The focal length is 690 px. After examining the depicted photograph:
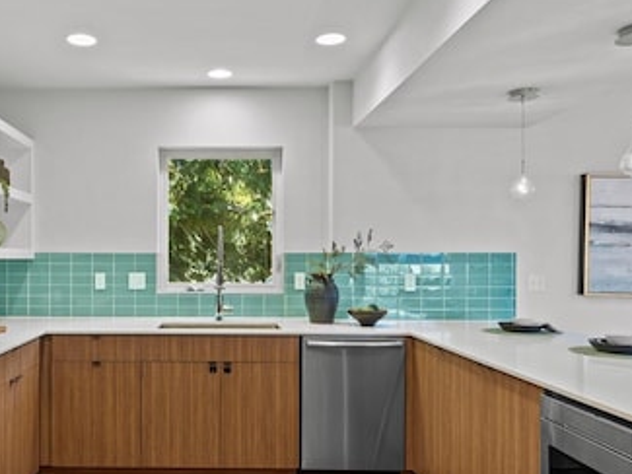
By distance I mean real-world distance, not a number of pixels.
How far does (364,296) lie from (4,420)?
2399 mm

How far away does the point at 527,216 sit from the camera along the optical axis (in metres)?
4.72

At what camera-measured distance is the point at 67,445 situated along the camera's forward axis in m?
3.71

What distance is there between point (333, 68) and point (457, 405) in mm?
2098

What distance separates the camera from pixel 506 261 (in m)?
4.72

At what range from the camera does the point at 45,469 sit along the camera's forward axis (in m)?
3.72

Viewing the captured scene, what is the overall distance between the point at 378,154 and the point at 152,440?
2.28 m

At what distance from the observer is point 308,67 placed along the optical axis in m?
4.19

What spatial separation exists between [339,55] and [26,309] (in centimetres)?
255

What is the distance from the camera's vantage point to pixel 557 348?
10.3ft

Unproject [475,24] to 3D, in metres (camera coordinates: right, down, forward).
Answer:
(0.56, -0.76, 2.66)

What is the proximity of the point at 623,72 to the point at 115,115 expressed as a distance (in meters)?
2.92

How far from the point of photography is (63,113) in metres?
4.48

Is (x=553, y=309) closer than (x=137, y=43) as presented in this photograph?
No

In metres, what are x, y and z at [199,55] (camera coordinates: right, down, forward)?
(-0.66, -1.01, 3.87)

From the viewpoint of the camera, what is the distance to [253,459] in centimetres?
385

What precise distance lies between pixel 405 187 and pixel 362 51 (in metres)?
1.06

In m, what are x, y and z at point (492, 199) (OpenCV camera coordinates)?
(1.11, -0.24, 4.72)

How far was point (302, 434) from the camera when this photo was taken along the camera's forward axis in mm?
3885

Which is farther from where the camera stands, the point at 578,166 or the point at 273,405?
the point at 578,166

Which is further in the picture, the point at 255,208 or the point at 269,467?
the point at 255,208
